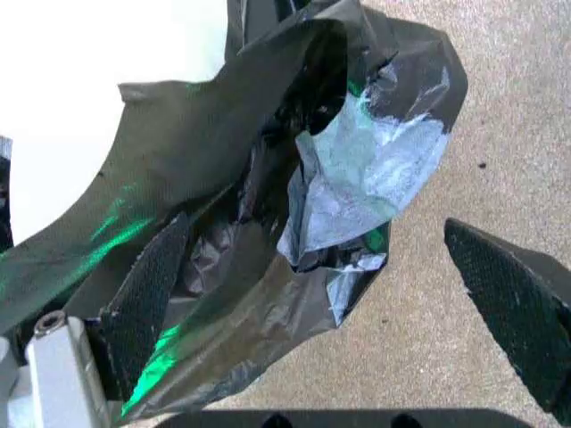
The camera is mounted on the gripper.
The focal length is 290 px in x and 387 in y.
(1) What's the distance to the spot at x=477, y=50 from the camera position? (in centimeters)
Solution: Approximately 36.0 centimeters.
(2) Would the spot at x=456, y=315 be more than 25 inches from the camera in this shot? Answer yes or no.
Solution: No.
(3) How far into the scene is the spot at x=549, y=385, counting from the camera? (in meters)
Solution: Approximately 0.074 meters.
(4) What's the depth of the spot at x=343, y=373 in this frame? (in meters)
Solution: Approximately 0.365 meters.
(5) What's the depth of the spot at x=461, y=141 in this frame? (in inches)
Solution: Approximately 14.0 inches.
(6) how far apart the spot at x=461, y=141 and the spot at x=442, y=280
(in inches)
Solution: Approximately 5.2 inches.
